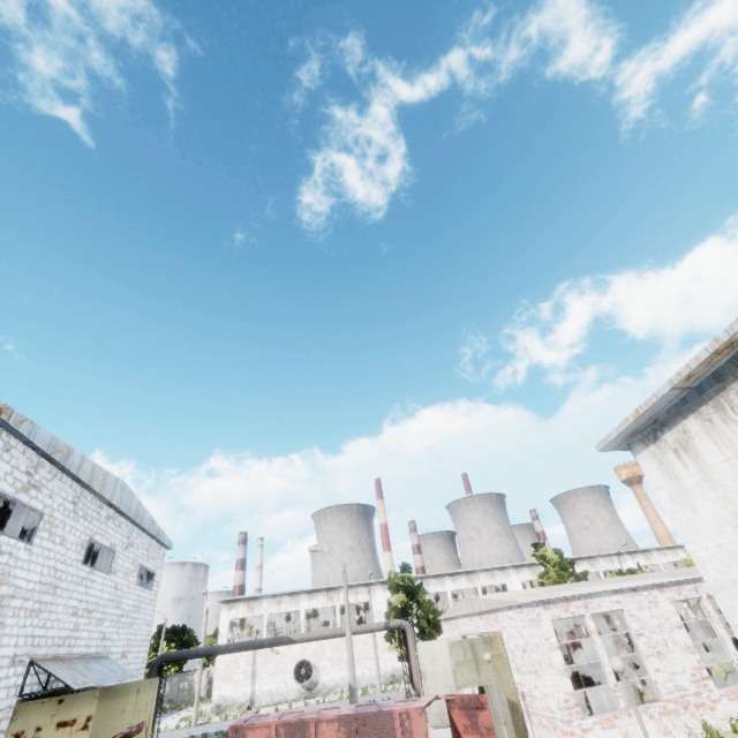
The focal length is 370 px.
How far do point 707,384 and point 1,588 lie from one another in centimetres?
1952

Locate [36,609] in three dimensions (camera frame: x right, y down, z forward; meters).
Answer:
(-11.26, 8.13, 12.48)

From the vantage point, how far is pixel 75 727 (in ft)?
42.0

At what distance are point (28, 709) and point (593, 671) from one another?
2985 centimetres

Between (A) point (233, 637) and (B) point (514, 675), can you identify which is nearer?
(B) point (514, 675)

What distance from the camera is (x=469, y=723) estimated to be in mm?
9430

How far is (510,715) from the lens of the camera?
51.4ft

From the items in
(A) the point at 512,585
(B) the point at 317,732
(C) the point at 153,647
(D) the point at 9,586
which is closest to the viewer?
(B) the point at 317,732

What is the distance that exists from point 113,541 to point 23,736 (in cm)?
716

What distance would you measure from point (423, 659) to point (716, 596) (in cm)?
1977

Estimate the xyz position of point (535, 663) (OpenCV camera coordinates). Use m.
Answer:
(7.04, 12.44, 15.59)

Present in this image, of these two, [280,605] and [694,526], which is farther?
[280,605]

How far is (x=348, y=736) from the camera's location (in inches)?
356

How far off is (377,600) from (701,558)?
144ft

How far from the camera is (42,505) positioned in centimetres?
1280

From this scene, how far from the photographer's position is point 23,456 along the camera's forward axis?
471 inches

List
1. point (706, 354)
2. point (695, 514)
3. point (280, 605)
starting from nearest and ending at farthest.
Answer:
1. point (706, 354)
2. point (695, 514)
3. point (280, 605)

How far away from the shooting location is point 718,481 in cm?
771

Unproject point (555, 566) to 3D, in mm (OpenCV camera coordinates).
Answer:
(16812, 17853, 33312)

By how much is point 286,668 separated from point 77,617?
3308 centimetres

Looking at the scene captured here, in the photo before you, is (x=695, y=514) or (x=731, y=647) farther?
(x=731, y=647)

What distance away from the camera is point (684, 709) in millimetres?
14602

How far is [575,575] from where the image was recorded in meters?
31.7
